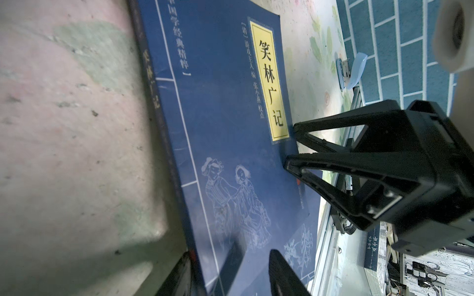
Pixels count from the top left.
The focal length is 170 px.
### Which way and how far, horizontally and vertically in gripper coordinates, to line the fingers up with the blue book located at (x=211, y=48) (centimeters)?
left by 1.1 and up by 10.1

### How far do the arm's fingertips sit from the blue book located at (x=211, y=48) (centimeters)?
12.1

